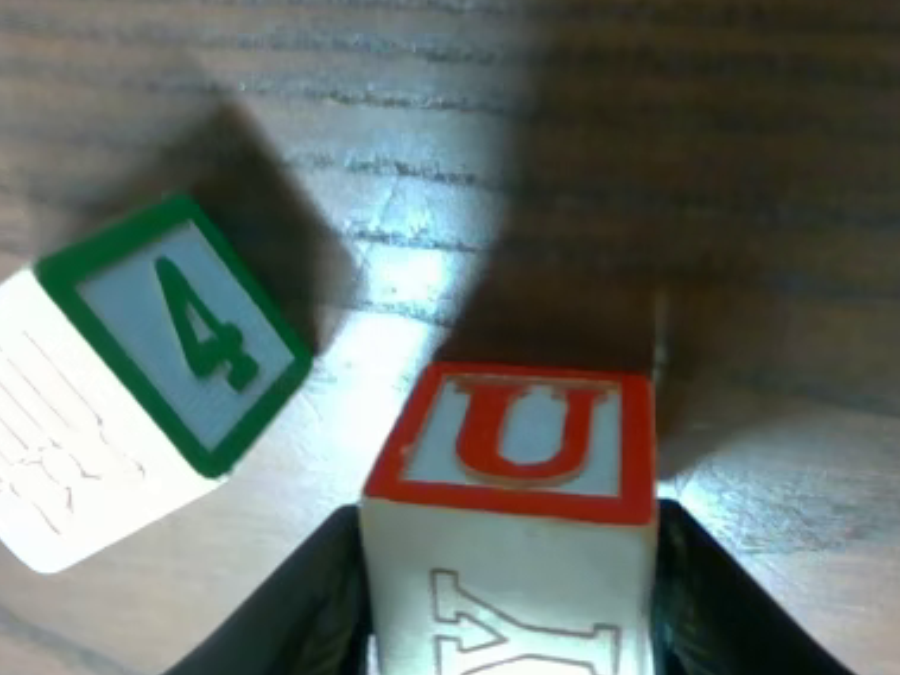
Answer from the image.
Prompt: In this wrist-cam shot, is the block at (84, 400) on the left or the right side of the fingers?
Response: Left.

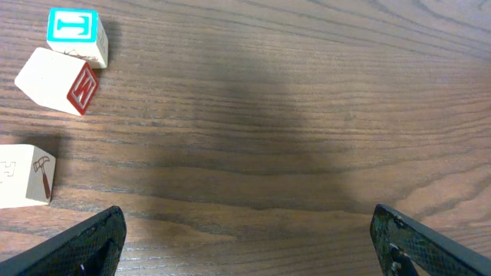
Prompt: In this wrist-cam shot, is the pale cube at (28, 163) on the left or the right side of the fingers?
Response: Left.

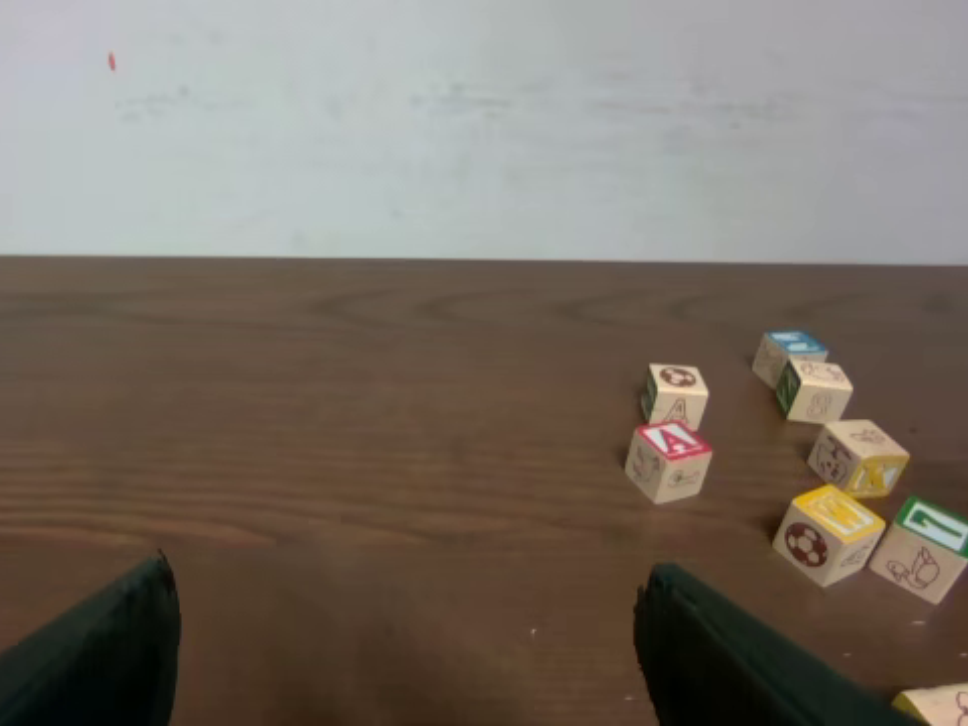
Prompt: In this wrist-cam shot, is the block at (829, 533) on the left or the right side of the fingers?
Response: Right.

